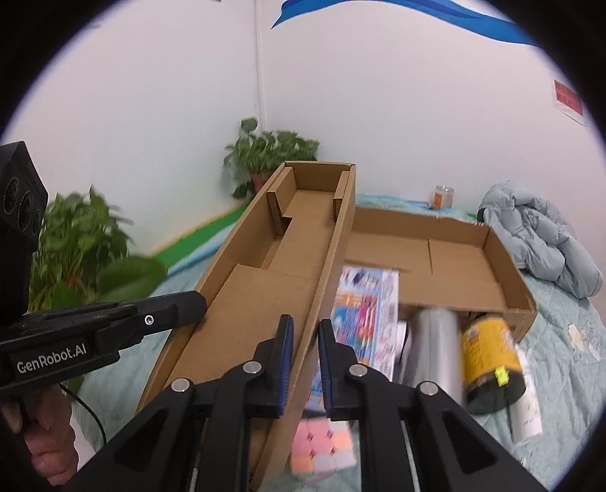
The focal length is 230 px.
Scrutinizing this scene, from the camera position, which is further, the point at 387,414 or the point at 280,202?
the point at 280,202

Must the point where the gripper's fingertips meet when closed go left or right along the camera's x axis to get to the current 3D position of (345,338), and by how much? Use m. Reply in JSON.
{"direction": "right", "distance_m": 0.041}

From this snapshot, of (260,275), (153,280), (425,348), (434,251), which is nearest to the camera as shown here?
(260,275)

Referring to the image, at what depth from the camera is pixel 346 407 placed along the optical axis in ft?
0.21

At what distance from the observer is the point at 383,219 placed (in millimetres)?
594

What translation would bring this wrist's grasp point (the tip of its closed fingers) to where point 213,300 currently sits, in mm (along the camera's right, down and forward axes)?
(-69, -7, 33)

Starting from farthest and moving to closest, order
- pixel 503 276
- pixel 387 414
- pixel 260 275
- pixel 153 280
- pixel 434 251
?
1. pixel 434 251
2. pixel 503 276
3. pixel 153 280
4. pixel 260 275
5. pixel 387 414

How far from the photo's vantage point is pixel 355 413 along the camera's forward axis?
6.3cm

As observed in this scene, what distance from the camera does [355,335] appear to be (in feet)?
0.75

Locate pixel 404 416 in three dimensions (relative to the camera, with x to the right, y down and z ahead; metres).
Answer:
(0.033, 0.052, 0.060)

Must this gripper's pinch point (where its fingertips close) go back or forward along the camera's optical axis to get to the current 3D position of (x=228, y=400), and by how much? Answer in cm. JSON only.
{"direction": "back", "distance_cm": 7.0}

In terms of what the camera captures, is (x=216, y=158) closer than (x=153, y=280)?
No

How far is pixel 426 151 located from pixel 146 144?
1091mm

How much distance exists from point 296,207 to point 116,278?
29.2 centimetres

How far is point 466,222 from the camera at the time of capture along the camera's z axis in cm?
49.4

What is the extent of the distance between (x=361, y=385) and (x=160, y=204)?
2.806 feet

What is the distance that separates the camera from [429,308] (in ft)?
0.87

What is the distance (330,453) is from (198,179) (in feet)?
3.10

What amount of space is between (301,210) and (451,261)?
41.6 cm

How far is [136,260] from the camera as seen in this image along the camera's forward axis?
0.29 m

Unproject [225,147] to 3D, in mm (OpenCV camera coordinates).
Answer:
(-346, -498, 893)

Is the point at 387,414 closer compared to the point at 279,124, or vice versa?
the point at 387,414

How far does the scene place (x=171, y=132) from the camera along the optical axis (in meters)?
0.63

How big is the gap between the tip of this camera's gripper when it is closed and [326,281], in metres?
0.03

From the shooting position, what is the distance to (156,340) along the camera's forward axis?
312mm

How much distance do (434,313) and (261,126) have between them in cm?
114.8

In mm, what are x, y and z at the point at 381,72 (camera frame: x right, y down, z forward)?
(334, -821, 722)
